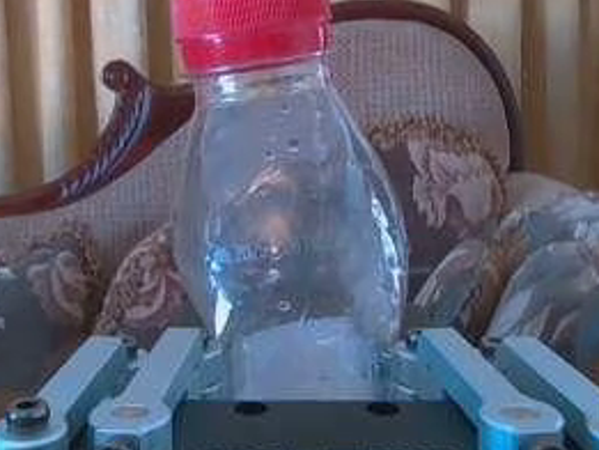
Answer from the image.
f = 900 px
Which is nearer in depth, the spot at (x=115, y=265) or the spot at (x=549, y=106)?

spot at (x=115, y=265)

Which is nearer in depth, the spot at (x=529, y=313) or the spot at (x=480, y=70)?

spot at (x=529, y=313)

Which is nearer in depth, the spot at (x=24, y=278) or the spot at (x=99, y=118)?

spot at (x=24, y=278)

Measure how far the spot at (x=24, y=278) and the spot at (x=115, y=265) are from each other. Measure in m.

0.17

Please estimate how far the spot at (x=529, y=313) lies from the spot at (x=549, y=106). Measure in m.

1.43

